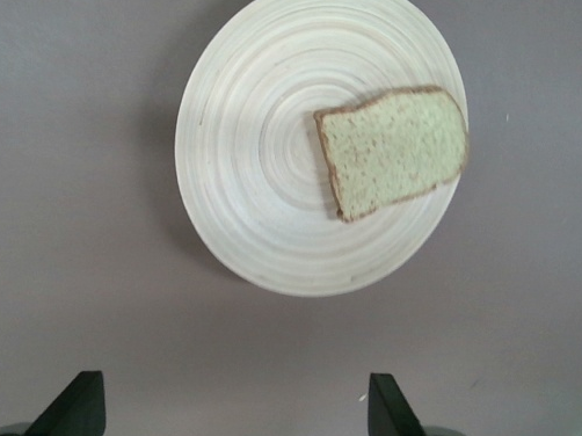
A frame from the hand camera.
[INFO] TCP move to the bread near (395, 146) (L/R, U/D, F/B): 14.3 centimeters right; 12.1 centimeters up; 30.4 centimeters forward
[INFO] the pale round plate near (324, 42) horizontal side vs hand: Right
[INFO] TCP vertical move in camera frame for the pale round plate near (324, 42): Up
[INFO] the pale round plate near (324, 42) approach-axis distance ahead of gripper: 28.0 centimeters
